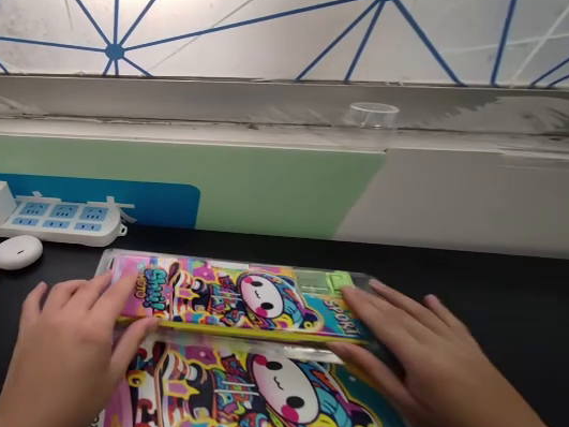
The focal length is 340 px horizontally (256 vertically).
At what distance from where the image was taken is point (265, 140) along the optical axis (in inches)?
15.29

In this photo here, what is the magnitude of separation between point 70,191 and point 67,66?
0.214 metres

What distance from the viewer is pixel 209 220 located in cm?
48.1

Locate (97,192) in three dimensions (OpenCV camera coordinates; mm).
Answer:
(-235, -31, 403)

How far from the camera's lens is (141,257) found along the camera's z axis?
325 millimetres

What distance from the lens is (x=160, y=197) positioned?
1.419ft

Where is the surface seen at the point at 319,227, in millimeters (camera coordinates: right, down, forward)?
(42, 24, 530)

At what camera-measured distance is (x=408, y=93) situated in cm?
45.2

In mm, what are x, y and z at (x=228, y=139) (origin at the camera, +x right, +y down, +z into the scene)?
(-55, -108, 378)

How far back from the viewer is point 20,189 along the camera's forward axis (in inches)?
14.63

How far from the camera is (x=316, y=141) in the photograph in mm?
403

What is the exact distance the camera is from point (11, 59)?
28.8 centimetres

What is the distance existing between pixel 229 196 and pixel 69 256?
23.0cm

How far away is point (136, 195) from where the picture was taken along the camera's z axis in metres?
0.422

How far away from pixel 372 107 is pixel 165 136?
0.725 feet
